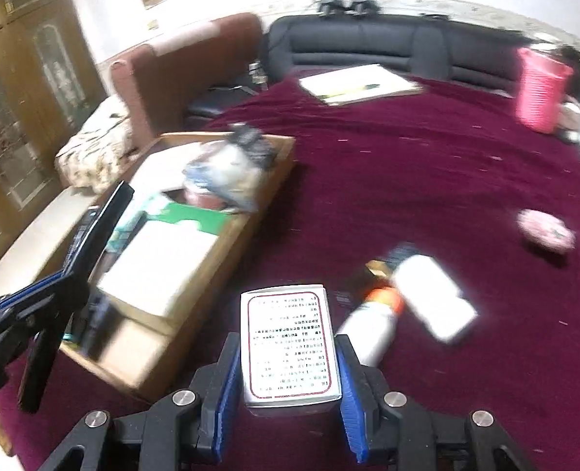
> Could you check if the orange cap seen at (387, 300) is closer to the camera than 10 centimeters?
no
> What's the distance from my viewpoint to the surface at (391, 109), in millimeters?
approximately 452 millimeters
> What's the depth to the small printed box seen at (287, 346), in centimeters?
approximately 10.0 centimeters
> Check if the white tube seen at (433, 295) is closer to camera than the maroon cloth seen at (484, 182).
yes
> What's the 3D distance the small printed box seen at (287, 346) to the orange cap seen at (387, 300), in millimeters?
approximately 114 millimeters
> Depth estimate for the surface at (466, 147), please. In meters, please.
approximately 0.348 meters
